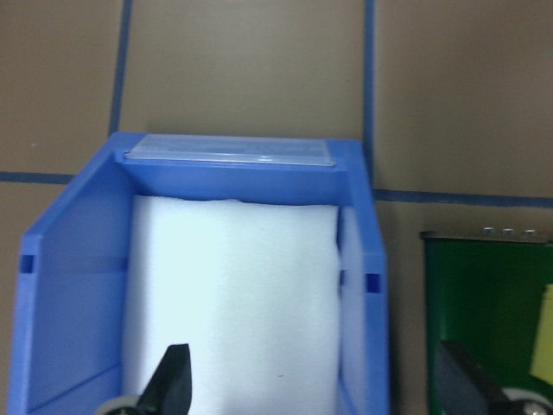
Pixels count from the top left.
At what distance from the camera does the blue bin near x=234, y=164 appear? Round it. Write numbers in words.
thirty centimetres
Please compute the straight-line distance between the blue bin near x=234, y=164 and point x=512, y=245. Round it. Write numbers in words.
twenty centimetres
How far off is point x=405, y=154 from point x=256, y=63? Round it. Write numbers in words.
sixteen centimetres
